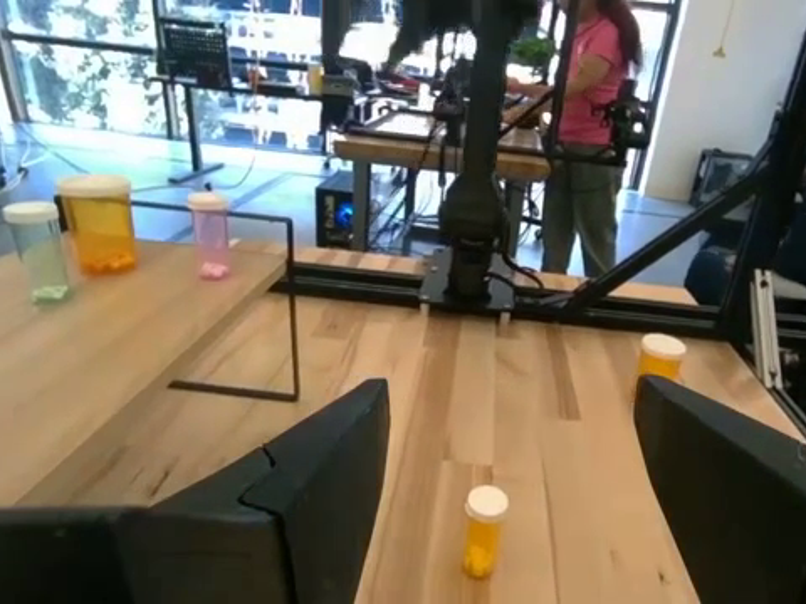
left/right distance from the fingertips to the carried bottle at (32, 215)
0.277 m left

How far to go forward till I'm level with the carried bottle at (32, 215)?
0.235 m

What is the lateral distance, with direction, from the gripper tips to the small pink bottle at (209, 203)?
0.195 m left

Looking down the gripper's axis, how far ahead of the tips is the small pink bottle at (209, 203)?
0.298 m

